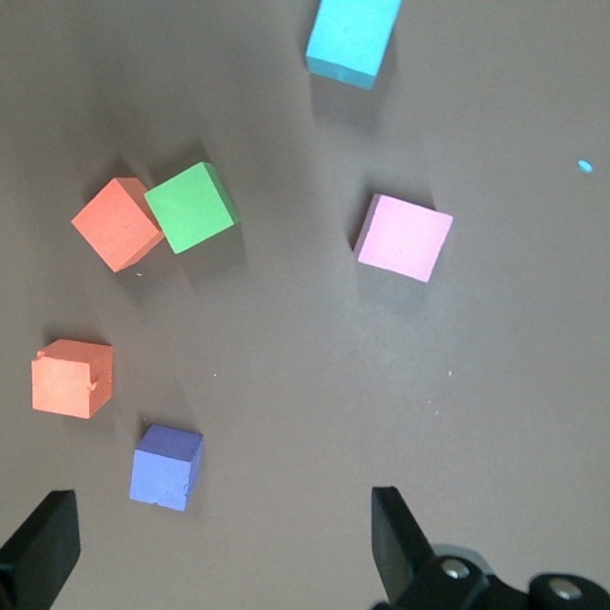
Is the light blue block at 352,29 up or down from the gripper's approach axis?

up

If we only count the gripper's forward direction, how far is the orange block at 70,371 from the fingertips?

roughly 32.3cm

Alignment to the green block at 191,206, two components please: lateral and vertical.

left 4.5cm and up 11.9cm

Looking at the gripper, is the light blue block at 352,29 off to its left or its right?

right

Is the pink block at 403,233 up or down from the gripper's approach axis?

up

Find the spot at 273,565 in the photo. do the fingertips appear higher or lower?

higher

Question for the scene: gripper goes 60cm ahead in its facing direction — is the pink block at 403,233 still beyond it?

no

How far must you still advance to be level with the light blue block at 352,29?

roughly 25.2cm

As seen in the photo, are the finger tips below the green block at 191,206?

yes

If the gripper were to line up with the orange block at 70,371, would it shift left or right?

left

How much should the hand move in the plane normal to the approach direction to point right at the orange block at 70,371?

left 17.0cm and down 3.6cm

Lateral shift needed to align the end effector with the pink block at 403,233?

right 13.4cm

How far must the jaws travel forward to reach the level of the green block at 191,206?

roughly 28.6cm

